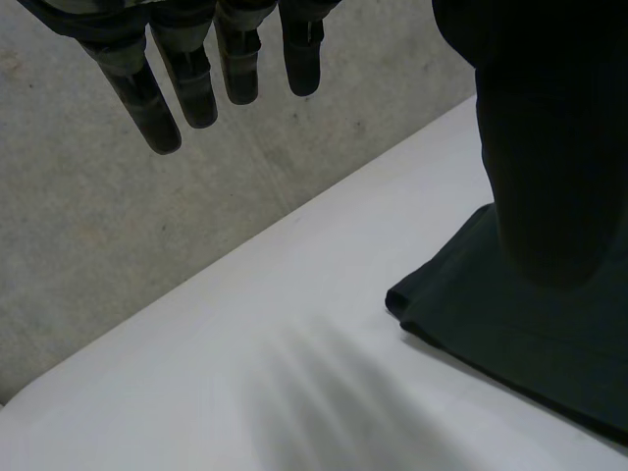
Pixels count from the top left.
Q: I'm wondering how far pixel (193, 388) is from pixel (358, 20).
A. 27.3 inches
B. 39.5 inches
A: A. 27.3 inches
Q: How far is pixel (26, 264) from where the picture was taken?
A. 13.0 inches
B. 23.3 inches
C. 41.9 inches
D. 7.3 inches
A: B. 23.3 inches
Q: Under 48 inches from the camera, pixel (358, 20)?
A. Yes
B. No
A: A. Yes
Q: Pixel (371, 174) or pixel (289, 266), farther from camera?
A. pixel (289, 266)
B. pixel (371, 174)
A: B. pixel (371, 174)
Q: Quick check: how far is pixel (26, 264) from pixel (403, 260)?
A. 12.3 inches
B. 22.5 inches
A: B. 22.5 inches
